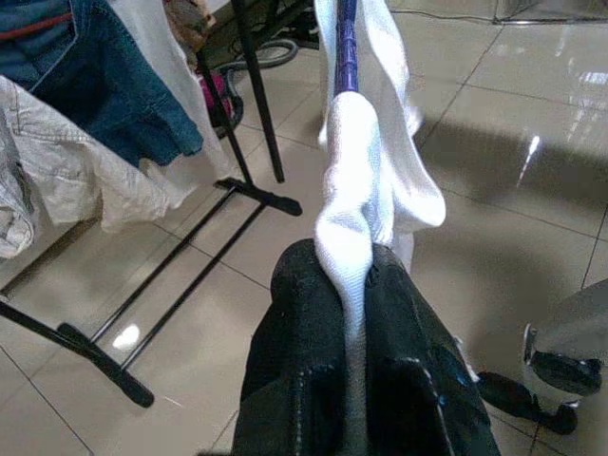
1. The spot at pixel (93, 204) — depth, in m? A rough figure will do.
Looks like 0.71 metres.
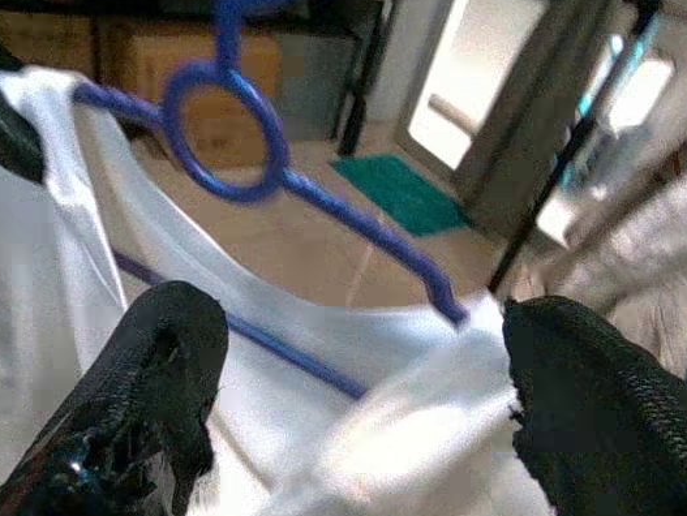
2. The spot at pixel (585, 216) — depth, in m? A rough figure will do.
Looks like 0.76 metres.
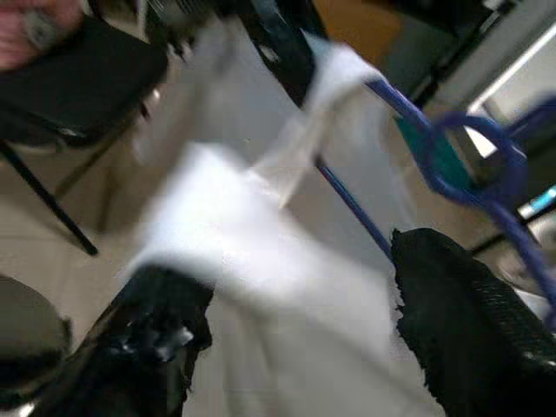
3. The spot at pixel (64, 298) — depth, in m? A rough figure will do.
Looks like 0.81 metres.
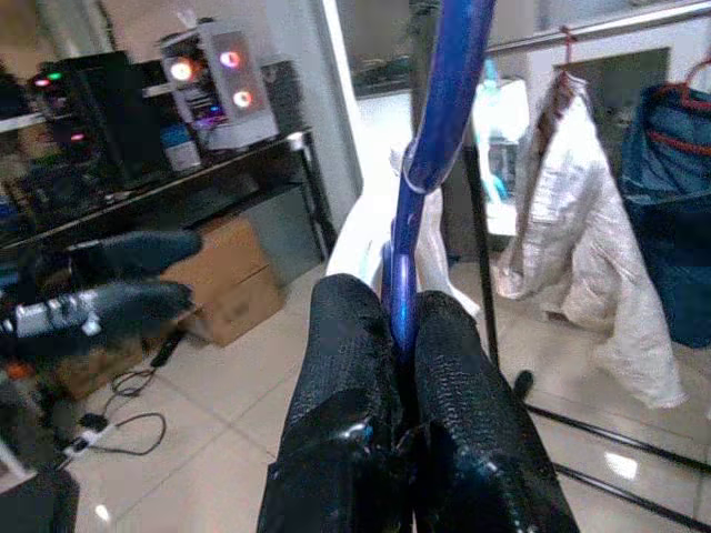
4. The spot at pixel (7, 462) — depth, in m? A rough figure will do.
Looks like 1.22 metres.
